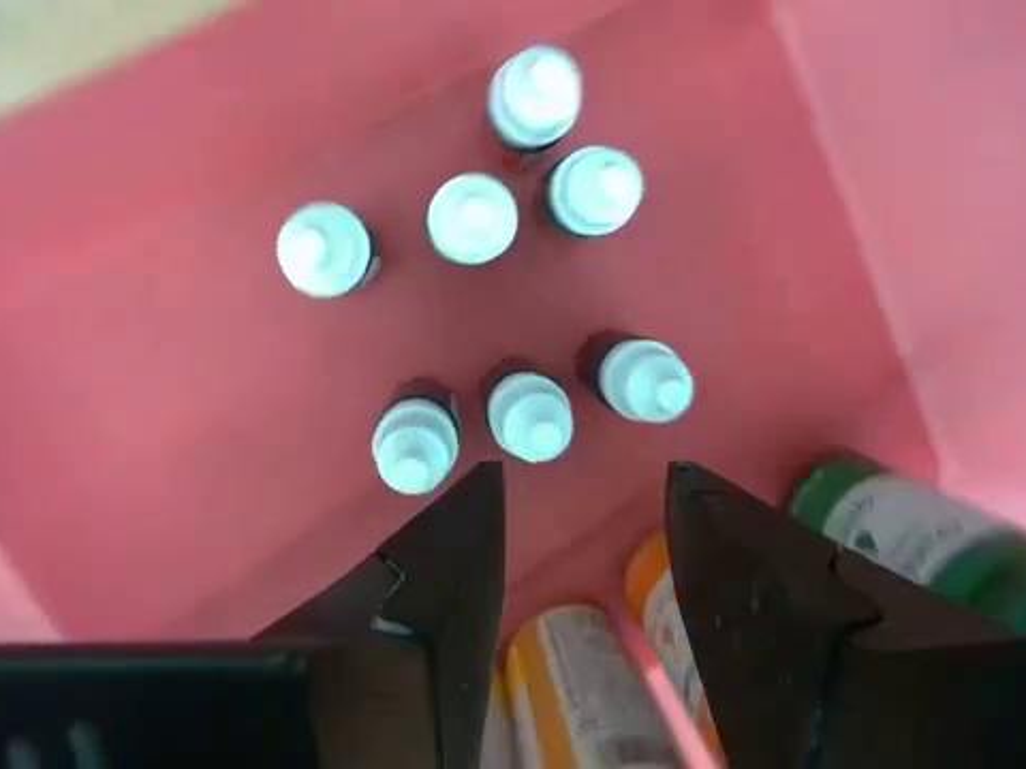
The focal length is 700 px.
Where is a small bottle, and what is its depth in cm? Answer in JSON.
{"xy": [325, 248], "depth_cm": 12.7}
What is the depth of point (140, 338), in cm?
16.6
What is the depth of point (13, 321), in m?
0.16
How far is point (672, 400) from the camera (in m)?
0.14
